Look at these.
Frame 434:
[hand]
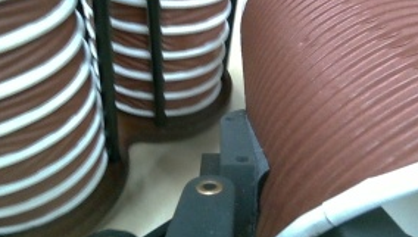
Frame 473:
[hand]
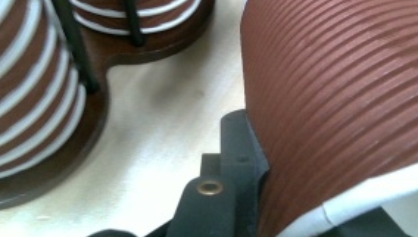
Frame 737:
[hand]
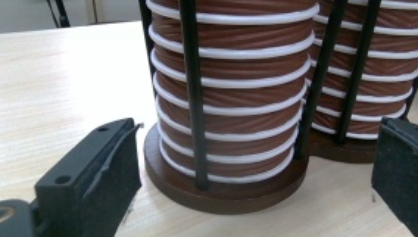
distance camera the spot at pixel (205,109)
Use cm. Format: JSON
{"result_cm": 15.3}
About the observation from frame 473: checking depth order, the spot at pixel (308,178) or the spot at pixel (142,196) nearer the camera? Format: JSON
{"result": "spot at pixel (308,178)"}
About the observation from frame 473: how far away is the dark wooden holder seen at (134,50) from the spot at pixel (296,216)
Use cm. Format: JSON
{"result_cm": 14.3}
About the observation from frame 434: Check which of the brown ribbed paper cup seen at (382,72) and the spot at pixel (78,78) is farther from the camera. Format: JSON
{"result": "spot at pixel (78,78)"}
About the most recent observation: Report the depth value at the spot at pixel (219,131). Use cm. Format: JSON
{"result_cm": 15.9}
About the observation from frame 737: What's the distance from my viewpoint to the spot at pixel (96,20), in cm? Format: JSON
{"result_cm": 153.9}
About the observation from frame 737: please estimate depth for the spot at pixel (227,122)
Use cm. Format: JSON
{"result_cm": 15.7}
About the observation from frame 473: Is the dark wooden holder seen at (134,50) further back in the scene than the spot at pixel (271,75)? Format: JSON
{"result": true}
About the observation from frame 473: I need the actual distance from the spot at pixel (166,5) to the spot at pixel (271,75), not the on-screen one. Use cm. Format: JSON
{"result_cm": 10.1}
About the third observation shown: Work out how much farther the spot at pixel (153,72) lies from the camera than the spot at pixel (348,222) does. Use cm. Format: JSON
{"result_cm": 2.8}
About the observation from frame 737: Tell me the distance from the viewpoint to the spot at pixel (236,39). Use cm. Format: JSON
{"result_cm": 13.5}
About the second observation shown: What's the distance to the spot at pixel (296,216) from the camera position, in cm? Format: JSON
{"result_cm": 6.9}
